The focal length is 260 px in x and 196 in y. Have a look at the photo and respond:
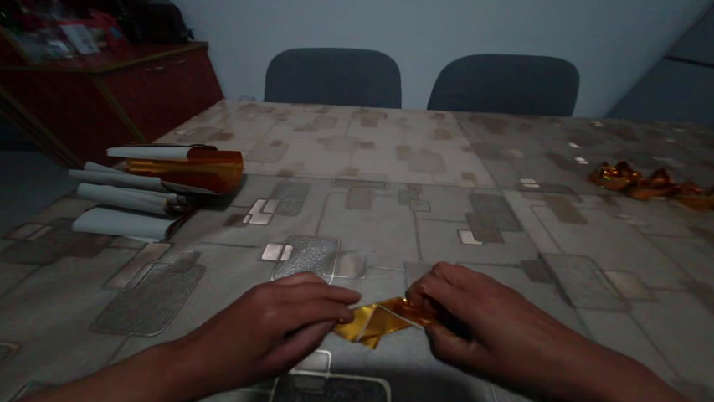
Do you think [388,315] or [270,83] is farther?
[270,83]

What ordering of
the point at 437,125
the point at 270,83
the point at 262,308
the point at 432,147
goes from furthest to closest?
the point at 270,83
the point at 437,125
the point at 432,147
the point at 262,308

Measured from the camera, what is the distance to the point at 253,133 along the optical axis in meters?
0.548

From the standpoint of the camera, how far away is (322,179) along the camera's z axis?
435 millimetres

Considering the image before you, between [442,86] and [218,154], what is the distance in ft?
2.076

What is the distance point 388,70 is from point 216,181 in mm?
596

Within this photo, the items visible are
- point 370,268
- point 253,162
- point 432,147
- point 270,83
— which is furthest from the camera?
point 270,83

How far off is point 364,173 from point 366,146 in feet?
0.381

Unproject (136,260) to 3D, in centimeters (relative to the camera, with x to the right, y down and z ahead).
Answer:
(-24.7, 8.6, 31.0)

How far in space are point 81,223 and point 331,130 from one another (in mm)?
444

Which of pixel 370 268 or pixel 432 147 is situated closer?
pixel 370 268

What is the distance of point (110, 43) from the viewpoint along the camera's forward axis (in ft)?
3.813

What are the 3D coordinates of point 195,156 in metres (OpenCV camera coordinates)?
(-0.242, -0.088, 0.384)

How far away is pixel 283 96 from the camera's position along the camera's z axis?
2.264 ft

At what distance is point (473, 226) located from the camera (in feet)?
1.203

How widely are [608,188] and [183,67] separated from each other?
68.86 inches

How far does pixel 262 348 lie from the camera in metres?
0.204

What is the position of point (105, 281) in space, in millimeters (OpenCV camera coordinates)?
(-260, 108, 290)

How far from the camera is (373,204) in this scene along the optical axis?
39.2cm

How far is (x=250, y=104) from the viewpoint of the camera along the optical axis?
2.231ft

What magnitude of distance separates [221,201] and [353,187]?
0.196 metres

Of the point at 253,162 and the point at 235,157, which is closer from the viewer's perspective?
the point at 235,157

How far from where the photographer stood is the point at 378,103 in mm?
690
